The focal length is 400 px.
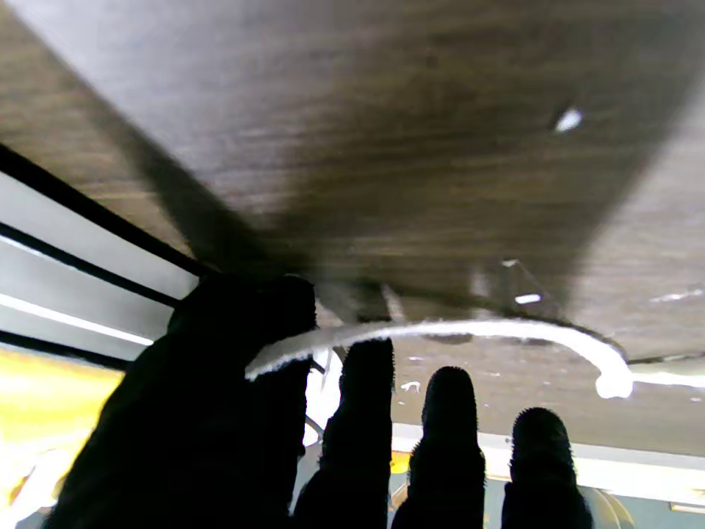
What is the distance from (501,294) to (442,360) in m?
0.07

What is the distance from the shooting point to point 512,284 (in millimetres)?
110

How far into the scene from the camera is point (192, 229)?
10.5 cm

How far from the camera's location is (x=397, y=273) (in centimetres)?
11.3

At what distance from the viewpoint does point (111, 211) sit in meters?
0.10

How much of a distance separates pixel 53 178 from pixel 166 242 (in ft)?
0.10

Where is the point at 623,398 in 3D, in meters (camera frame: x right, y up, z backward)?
(0.147, -0.073, -0.216)

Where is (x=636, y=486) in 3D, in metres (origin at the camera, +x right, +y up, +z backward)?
(0.295, -0.229, -0.408)

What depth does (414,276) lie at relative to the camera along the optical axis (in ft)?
0.37

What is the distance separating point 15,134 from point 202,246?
48 mm

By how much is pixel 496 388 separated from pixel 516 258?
0.509 feet

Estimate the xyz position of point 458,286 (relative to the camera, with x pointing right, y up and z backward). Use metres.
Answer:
(0.030, -0.006, -0.115)

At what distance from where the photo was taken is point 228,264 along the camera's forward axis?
122 mm

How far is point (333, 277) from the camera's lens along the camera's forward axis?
120 millimetres

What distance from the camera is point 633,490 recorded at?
416mm

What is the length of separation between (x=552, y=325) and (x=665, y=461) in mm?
365

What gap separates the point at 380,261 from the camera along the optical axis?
0.354 feet
